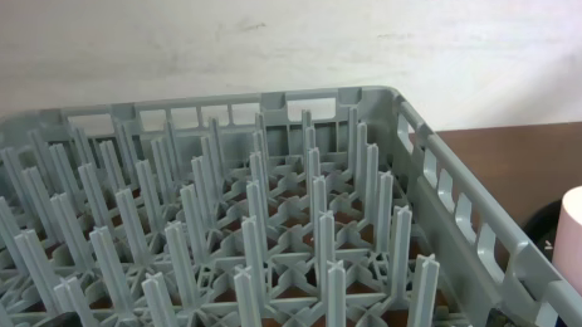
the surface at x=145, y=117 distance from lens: 53.5cm.
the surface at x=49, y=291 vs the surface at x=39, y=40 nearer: The surface at x=49, y=291.
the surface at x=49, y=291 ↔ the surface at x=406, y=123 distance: 36.7cm.
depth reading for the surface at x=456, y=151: 56.6cm.
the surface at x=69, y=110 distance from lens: 52.0cm.
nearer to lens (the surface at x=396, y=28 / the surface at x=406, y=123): The surface at x=406, y=123.
